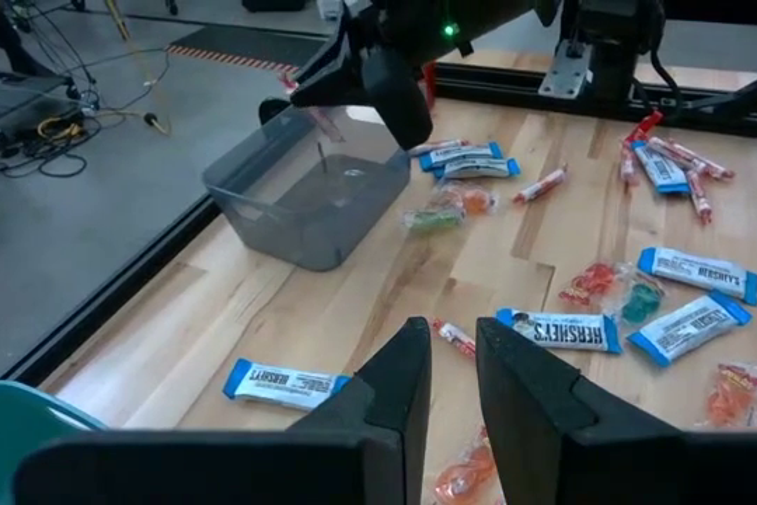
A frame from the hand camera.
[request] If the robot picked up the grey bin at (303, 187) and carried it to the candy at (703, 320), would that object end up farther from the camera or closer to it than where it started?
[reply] closer
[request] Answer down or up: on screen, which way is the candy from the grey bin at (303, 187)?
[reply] down
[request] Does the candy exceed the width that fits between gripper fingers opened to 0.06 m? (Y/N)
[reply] N
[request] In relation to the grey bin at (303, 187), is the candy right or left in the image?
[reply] right
